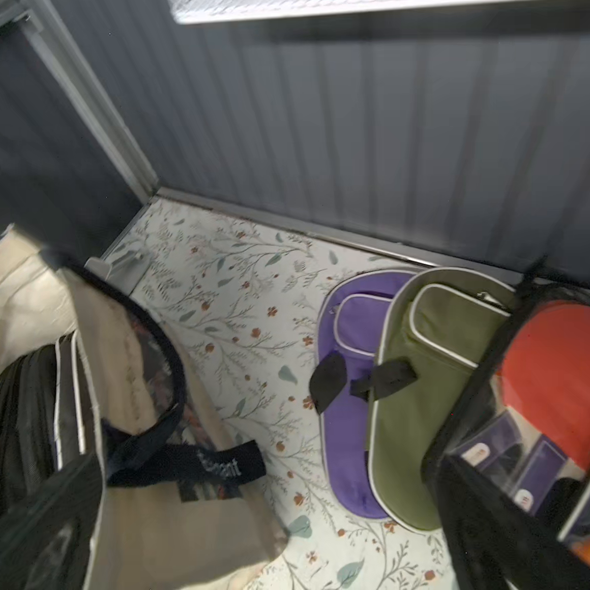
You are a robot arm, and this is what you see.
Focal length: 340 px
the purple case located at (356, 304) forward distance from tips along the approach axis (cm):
34.7
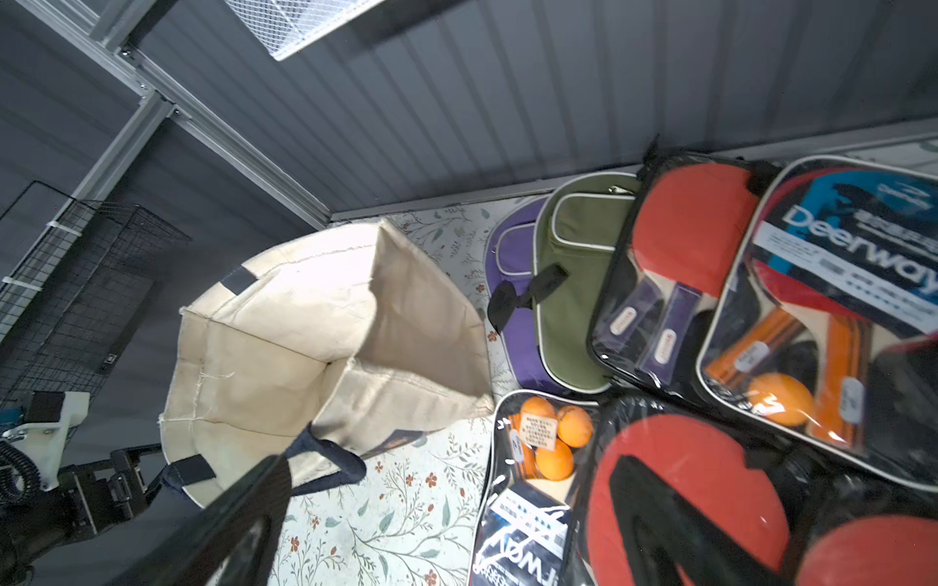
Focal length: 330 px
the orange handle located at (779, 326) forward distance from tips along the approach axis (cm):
19.5
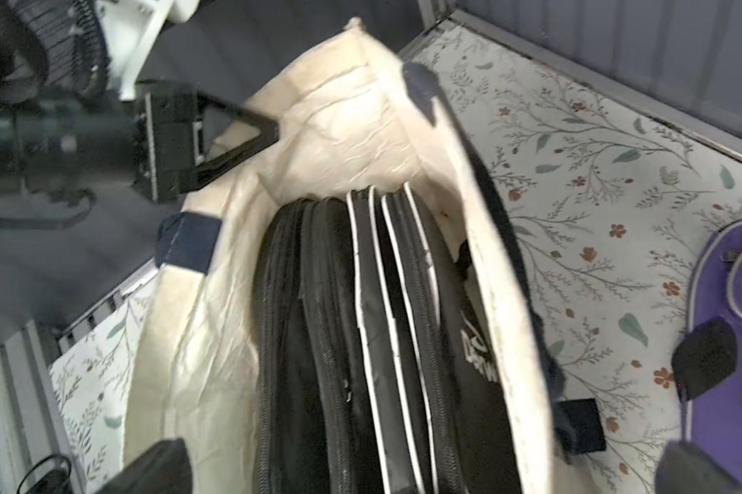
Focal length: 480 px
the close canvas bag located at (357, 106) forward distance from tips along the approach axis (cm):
31.9
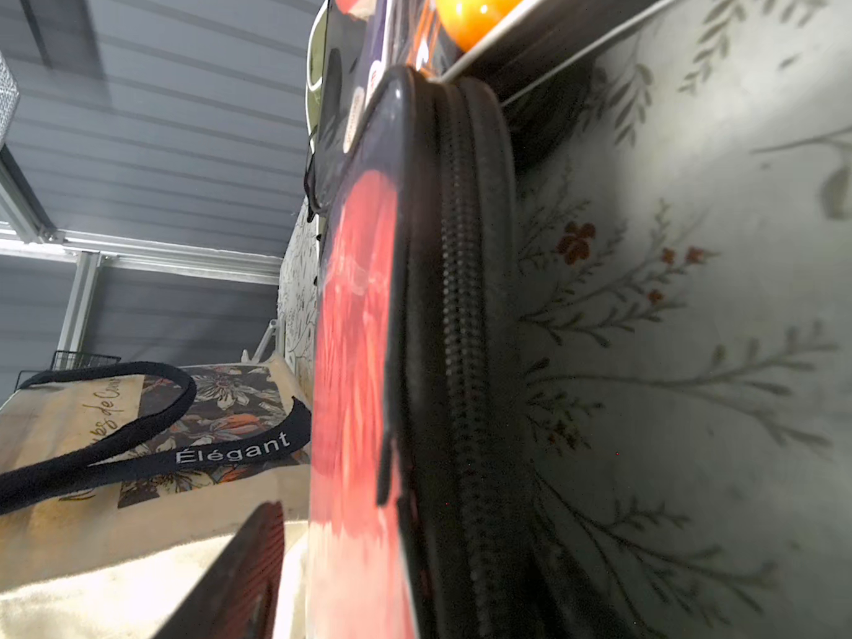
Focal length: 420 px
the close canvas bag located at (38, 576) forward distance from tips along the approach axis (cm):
7.7
